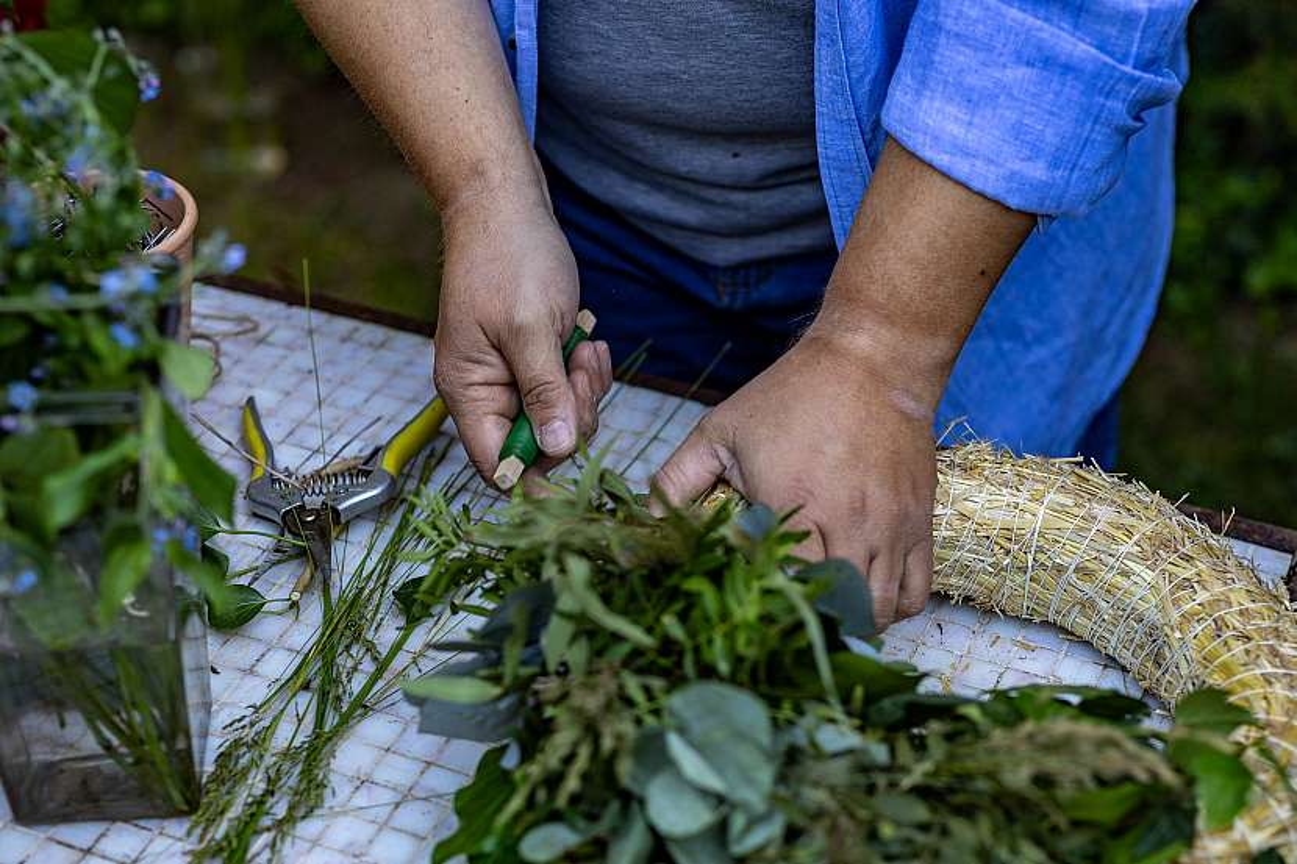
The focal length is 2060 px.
Work out how far the terracotta flower pot is from the camera's viewpoint. In m, please. Round it. 1.3 meters.
How far is the pruning shears from where the picture was taken (m)? Round it. 1.3 meters.
How far off is the spot at (927, 50) from whoever took this picture (m)? Round it. 1.2 meters.
Under 0.96 meters from the camera, the spot at (1077, 188)? Yes or no? No.
What's the camera's distance to the spot at (505, 152) (m)? Round it. 1.4 meters.
